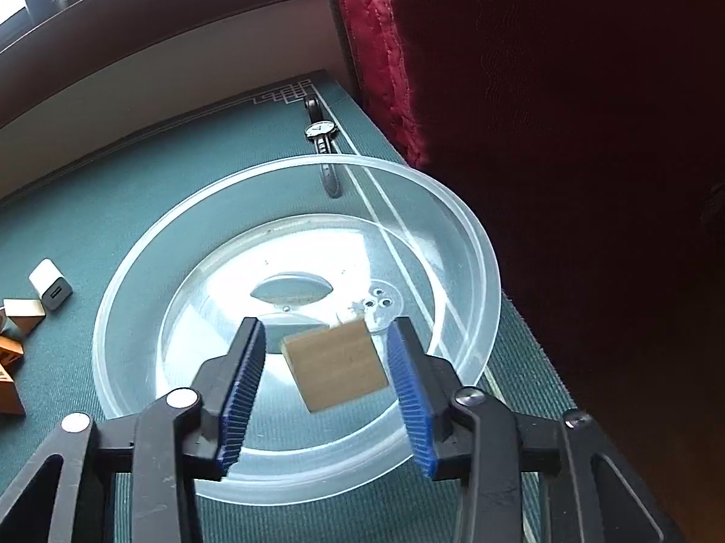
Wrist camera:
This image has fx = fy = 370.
(1) how wide the tan wooden block located at column 334, row 365 is? Answer in inches.
Solution: Side to side, the width of the tan wooden block located at column 334, row 365 is about 1.1 inches.
(2) At what distance from the camera does the tan wooden block located at column 334, row 365 appear? Answer in inches.
Solution: The tan wooden block located at column 334, row 365 sits 4.5 inches from the camera.
